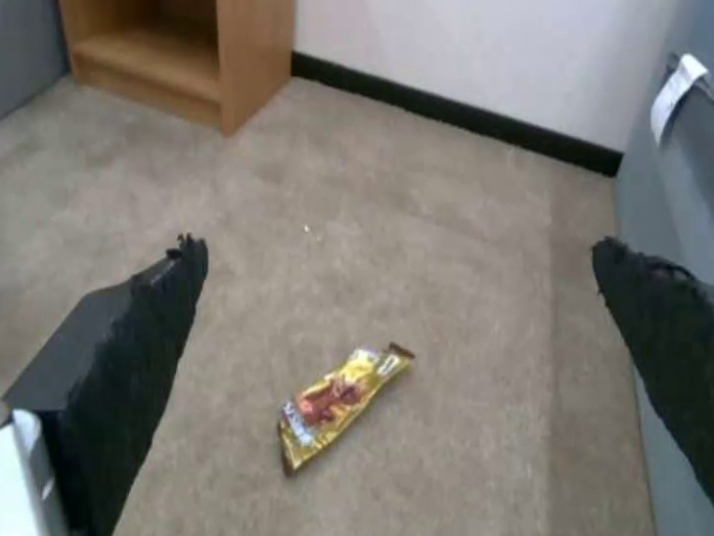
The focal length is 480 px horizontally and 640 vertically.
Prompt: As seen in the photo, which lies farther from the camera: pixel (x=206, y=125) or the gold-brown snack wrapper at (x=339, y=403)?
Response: pixel (x=206, y=125)

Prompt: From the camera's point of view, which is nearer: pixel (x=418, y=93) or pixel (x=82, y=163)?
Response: pixel (x=82, y=163)

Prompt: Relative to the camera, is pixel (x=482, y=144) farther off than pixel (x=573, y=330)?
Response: Yes.

